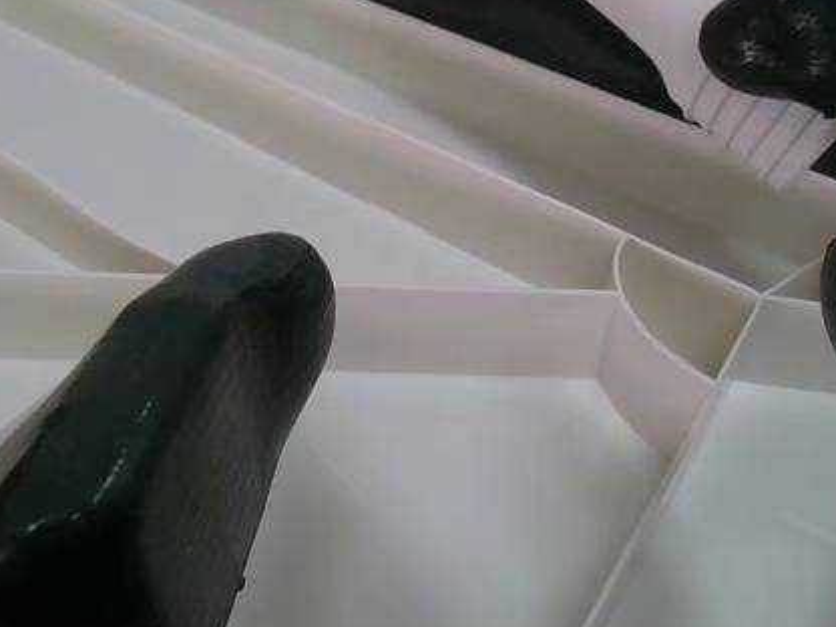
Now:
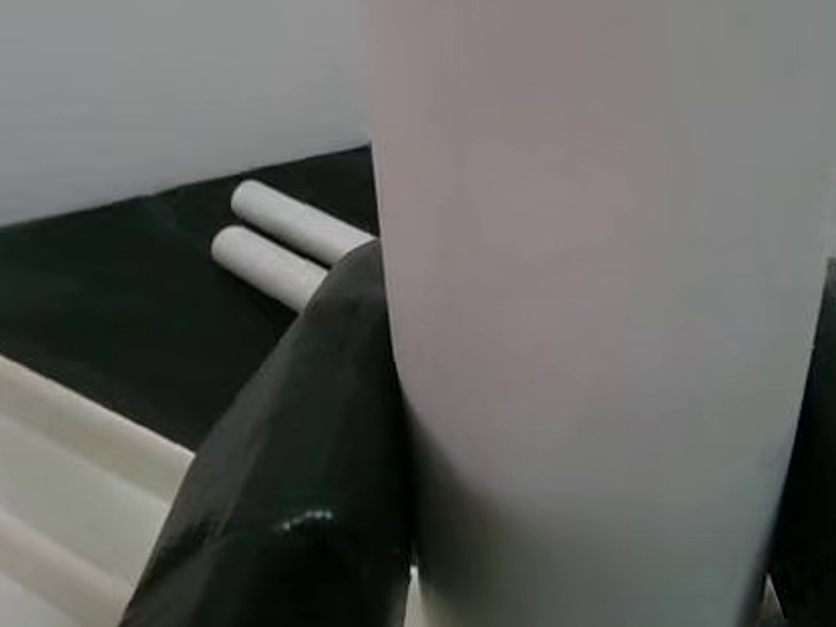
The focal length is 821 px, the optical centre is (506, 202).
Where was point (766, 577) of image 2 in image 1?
on the gripper
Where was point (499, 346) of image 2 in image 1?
out of view
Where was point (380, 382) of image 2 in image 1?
on the gripper
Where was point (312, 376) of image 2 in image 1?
on the gripper
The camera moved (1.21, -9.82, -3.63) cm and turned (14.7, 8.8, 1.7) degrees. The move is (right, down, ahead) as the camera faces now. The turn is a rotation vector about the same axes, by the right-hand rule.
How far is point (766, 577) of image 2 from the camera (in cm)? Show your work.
In image 1: it moves with the camera, so can't triangulate
Depth ≈ 7.3 cm
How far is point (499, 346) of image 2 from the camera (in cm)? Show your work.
In image 1: out of view, so can't triangulate
Depth ≈ 5.7 cm
